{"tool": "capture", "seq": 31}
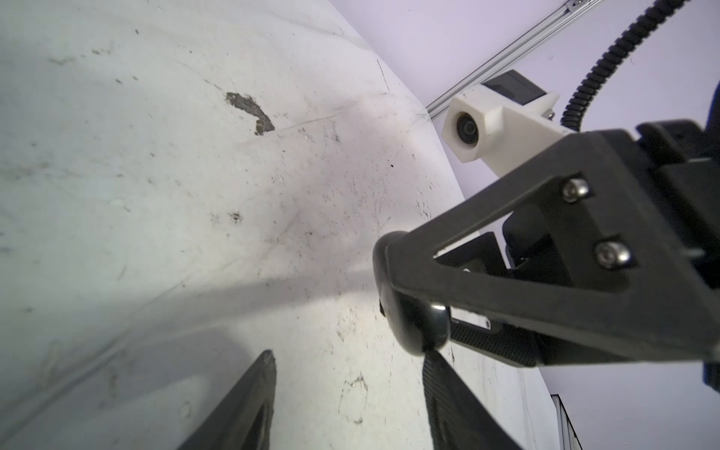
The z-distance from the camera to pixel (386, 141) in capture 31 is 337 mm.
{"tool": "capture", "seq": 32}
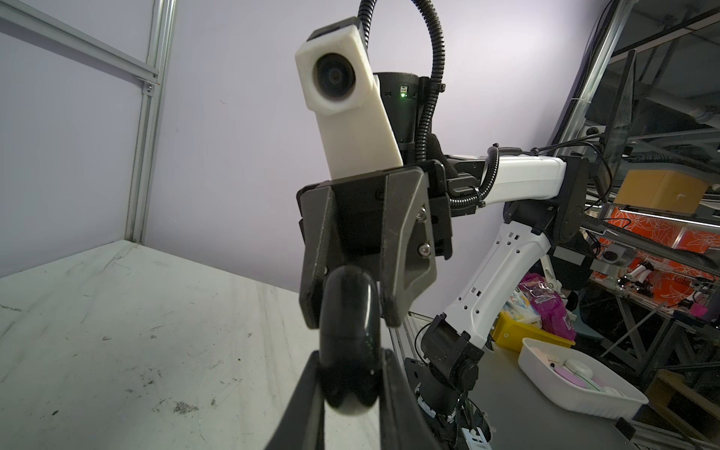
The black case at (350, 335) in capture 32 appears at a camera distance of 77 mm.
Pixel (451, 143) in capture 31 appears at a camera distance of 168 mm.
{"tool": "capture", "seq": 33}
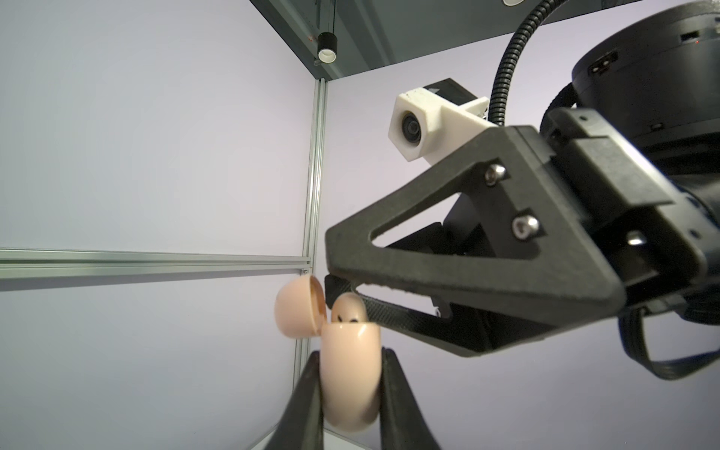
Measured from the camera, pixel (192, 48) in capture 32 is 616 mm away.
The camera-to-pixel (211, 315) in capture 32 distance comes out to 491 mm.
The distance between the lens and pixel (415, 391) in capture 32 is 462 mm.
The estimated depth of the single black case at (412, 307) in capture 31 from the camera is 92 mm.
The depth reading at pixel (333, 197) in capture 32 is 159 mm.
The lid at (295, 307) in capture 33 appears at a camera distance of 90 mm.
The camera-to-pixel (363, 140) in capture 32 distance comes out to 159 mm.
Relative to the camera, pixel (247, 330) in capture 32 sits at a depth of 487 mm.
